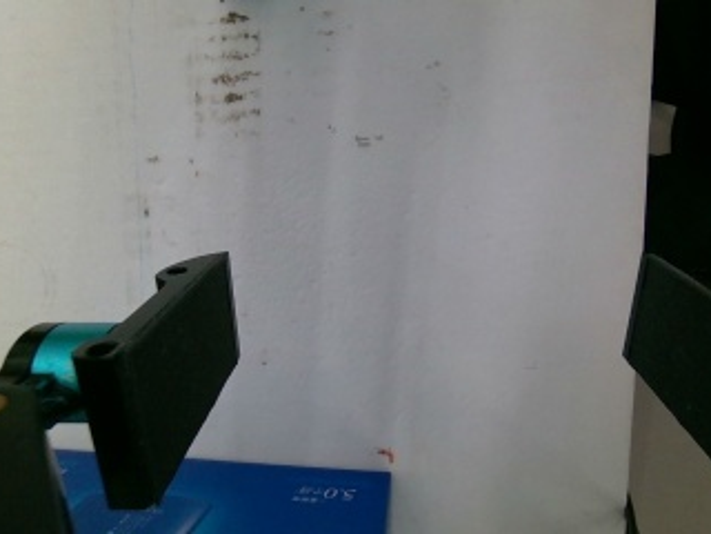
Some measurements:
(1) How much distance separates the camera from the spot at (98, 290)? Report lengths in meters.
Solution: 0.31 meters
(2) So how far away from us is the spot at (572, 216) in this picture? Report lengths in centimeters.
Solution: 27 centimeters
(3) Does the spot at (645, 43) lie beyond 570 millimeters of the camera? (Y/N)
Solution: N
